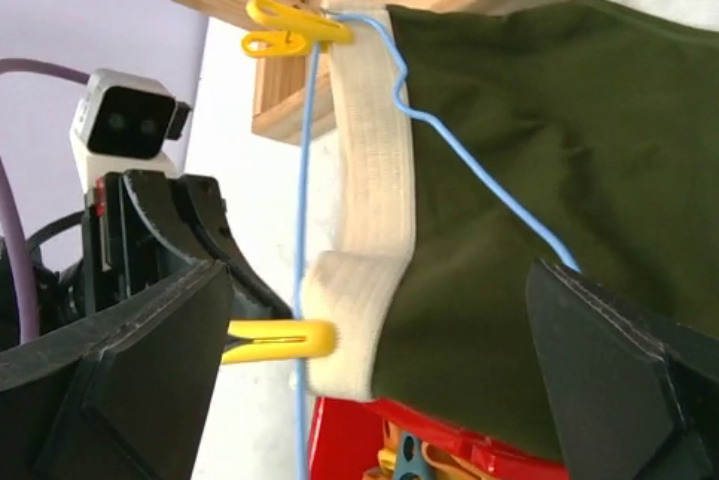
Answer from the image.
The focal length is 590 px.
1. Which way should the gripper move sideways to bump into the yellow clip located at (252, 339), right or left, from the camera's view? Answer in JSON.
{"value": "left"}
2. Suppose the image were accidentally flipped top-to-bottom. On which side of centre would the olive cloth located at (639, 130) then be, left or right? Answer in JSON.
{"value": "right"}
